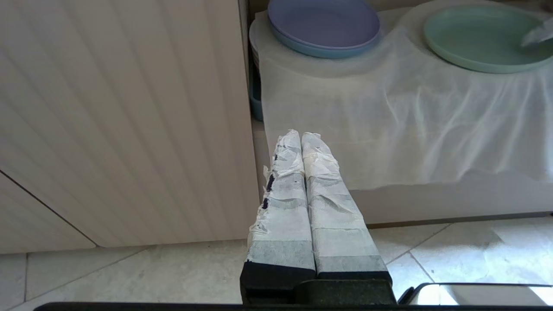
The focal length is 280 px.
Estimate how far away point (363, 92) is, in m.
0.421
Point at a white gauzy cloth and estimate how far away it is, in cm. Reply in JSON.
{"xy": [419, 120], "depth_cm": 44.0}
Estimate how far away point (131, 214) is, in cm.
57.2
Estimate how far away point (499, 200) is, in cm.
68.5
